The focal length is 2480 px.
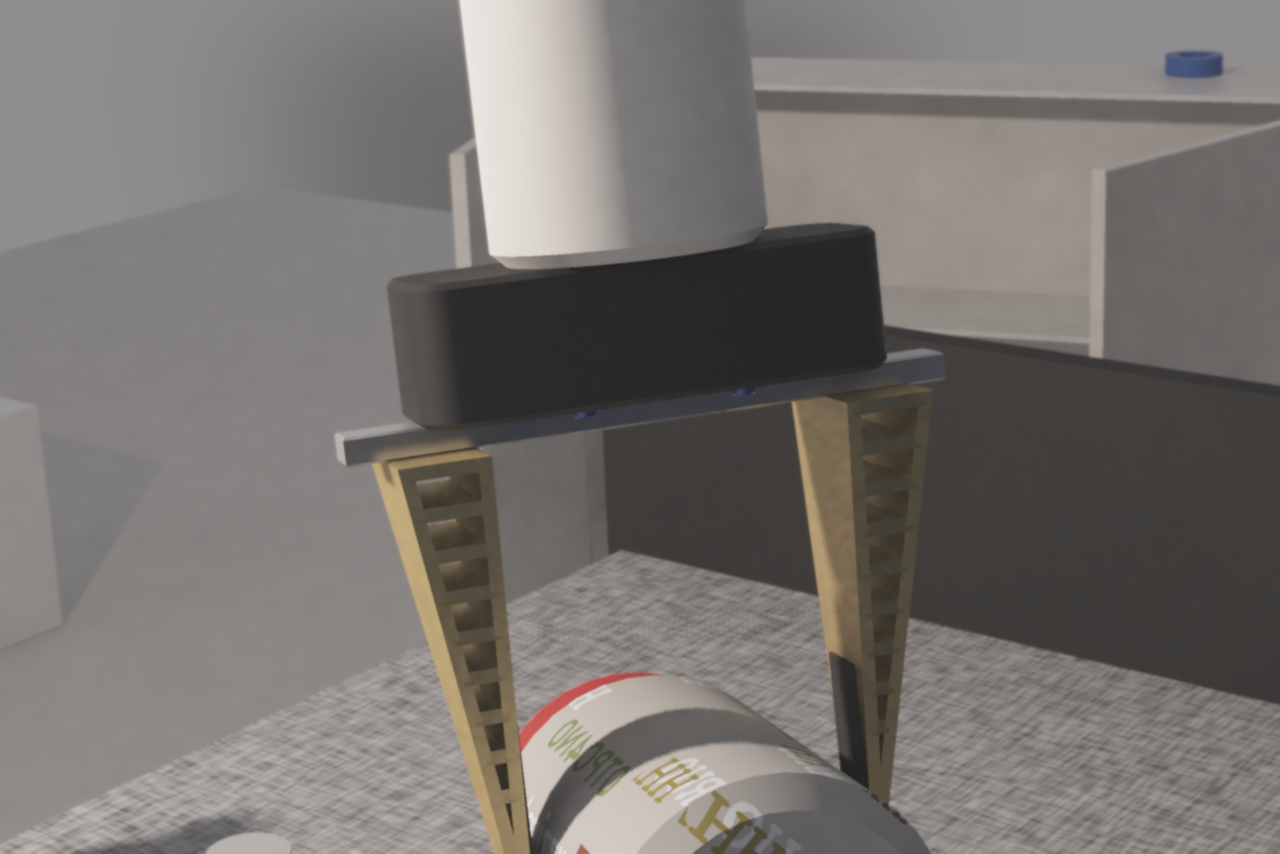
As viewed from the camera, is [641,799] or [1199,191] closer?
[641,799]

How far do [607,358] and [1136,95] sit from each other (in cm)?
198.0

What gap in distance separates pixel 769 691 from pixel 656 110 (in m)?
0.984

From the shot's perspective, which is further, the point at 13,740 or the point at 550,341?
the point at 13,740

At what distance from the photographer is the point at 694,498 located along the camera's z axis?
5.337ft

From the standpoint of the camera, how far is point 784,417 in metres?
1.563

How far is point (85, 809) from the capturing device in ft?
4.353

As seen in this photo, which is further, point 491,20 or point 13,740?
point 13,740

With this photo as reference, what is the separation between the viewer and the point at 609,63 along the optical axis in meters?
0.482

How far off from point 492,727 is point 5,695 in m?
3.252

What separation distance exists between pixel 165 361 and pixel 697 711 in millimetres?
4945

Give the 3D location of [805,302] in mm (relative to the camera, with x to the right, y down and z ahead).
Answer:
(34, -26, 508)

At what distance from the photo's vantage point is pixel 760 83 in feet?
8.323

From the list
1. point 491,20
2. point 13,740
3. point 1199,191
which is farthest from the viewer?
point 13,740

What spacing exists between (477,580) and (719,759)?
0.061m

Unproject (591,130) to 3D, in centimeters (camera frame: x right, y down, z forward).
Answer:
(-0.9, -5.8, 48.5)

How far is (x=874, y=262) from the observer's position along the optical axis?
0.514 meters

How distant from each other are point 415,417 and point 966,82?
6.744ft

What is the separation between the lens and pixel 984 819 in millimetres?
1274

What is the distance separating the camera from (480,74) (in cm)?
49.8

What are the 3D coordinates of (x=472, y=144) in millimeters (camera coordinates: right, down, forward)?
(-154, -260, 2277)

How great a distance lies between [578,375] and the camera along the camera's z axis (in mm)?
497

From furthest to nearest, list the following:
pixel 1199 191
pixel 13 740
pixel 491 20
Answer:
pixel 13 740 > pixel 1199 191 > pixel 491 20
